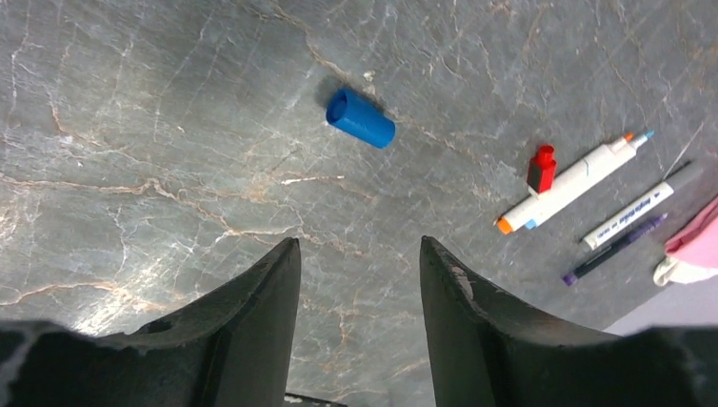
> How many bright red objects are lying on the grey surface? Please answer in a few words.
One red object
> Give me the range from the camera to the dark purple pen near [615, 249]. I need it in inches. Answer in JSON.
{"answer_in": 16.2}
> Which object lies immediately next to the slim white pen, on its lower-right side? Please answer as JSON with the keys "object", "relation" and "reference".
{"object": "dark pen with purple ends", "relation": "next to", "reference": "slim white pen"}
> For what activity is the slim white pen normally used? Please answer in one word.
Writing
> Tell me how far into the scene the red cap near [542, 169] sits, measured from the camera. I need it in inches. Answer in JSON.
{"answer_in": 10.2}
